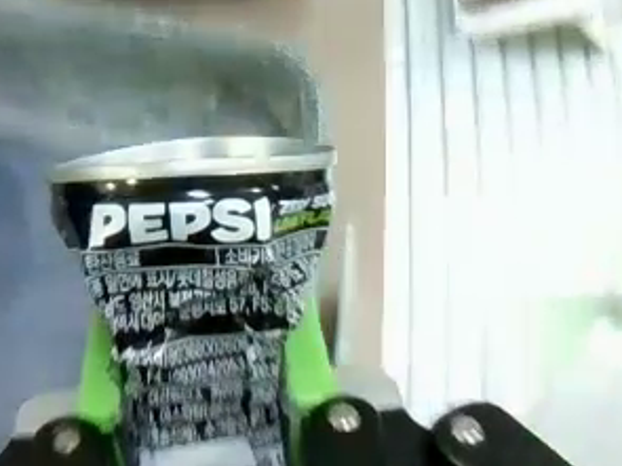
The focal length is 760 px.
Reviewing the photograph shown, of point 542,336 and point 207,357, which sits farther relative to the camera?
point 542,336

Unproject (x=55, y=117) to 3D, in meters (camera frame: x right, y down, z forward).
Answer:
(-0.134, -0.061, 0.385)

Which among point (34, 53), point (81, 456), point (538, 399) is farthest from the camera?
point (538, 399)

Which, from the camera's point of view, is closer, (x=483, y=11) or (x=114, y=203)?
(x=114, y=203)

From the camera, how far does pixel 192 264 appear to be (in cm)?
12.0

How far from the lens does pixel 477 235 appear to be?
591mm

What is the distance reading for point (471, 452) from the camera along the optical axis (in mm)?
106

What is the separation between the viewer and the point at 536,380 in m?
0.56

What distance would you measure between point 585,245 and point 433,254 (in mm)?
138

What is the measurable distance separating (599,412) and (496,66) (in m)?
0.30

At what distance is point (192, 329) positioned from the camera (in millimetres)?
123

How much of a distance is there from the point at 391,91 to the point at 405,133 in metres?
0.04

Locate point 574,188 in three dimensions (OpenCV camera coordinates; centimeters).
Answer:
(22.3, -3.2, 62.0)

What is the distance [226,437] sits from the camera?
121mm

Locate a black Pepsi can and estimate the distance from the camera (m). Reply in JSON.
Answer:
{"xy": [201, 256], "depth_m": 0.120}

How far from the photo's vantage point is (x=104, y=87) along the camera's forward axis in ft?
1.27

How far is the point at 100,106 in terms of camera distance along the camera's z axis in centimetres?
39.1

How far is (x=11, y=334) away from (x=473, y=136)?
397mm
